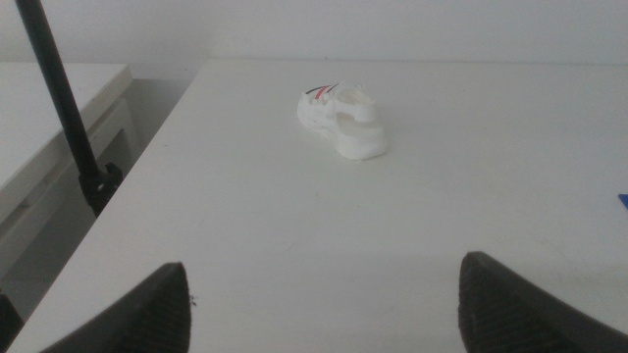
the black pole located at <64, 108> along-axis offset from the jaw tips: 32 cm
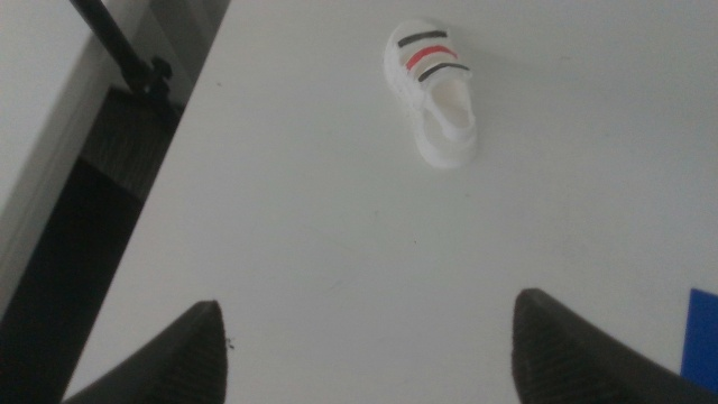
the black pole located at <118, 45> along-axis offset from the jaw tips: 33 cm
